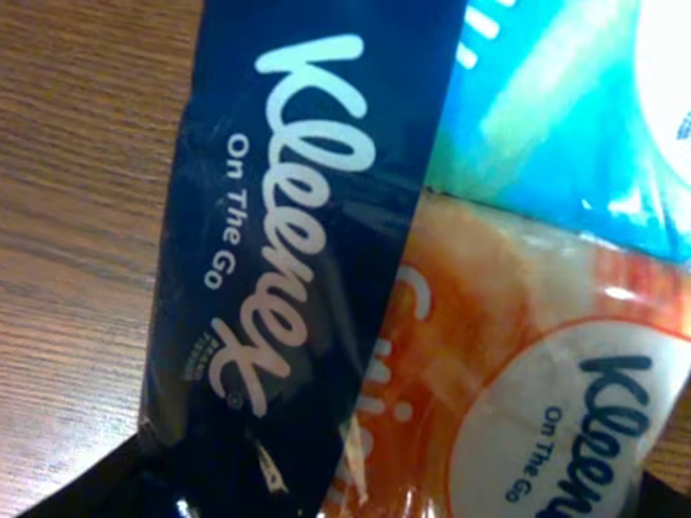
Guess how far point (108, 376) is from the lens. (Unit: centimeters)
~13 centimeters
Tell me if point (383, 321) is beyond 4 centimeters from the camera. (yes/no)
yes
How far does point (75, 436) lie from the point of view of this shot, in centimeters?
~14 centimeters
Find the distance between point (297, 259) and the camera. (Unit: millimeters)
~60 millimeters
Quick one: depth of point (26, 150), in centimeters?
~13 centimeters
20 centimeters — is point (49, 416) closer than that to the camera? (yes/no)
yes
